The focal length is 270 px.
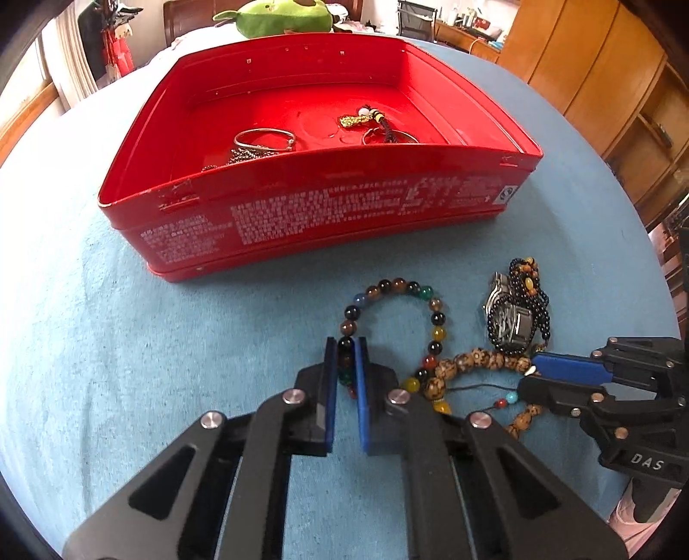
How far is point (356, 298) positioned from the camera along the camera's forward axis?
0.455 ft

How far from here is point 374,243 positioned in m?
0.16

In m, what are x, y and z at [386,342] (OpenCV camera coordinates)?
(0.021, 0.030, 0.132)

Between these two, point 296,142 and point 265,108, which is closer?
point 296,142

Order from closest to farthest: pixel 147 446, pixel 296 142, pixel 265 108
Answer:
pixel 147 446 < pixel 296 142 < pixel 265 108

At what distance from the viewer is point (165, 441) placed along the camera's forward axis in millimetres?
93

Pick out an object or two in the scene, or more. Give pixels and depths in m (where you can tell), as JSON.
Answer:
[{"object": "silver bangle", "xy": [265, 140]}, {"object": "multicoloured round-bead bracelet", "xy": [398, 286]}, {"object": "open red rectangular tin box", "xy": [301, 206], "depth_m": 0.112}, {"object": "dark cord", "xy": [387, 130]}, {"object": "ball chain", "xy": [241, 155]}]

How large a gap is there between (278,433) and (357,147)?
10.0 cm

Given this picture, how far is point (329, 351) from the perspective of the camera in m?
0.11

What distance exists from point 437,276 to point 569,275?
144 mm

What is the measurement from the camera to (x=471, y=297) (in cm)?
15.0

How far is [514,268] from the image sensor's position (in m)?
0.15

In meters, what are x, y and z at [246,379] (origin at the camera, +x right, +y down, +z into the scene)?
(-0.048, 0.046, 0.115)

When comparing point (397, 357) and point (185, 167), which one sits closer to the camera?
point (397, 357)

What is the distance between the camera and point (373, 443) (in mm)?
68

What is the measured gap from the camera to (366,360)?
10.3 centimetres

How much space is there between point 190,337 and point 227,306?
27mm

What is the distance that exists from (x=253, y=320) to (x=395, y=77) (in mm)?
315
